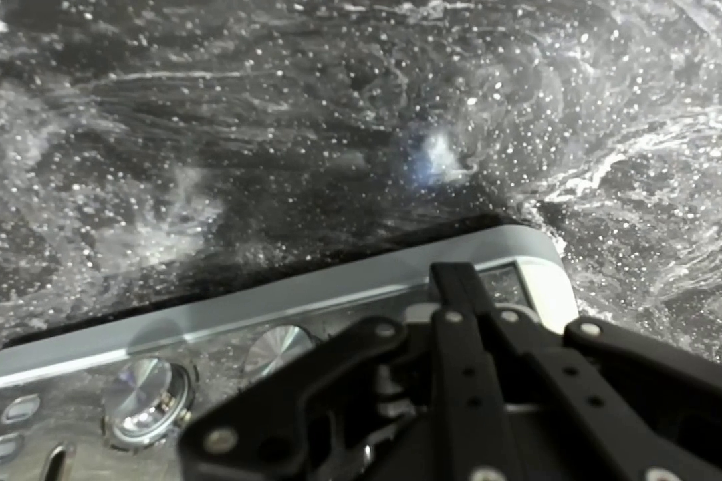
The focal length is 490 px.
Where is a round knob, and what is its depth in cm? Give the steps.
Pixel: (148, 393)
Opposite edges: (104, 407), (190, 396)
Size in pixels = √((190 - 104)² + (407 - 396)²) = 87 px
Real size ≈ 2.9 cm
Depth = focal length · real size / size in pixels = 490 · 2.9 / 87 = 16.3 cm
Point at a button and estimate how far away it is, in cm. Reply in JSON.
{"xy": [23, 406], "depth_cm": 19.6}
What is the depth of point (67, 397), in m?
0.192
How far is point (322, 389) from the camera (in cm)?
9.8
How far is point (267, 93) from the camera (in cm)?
15.4
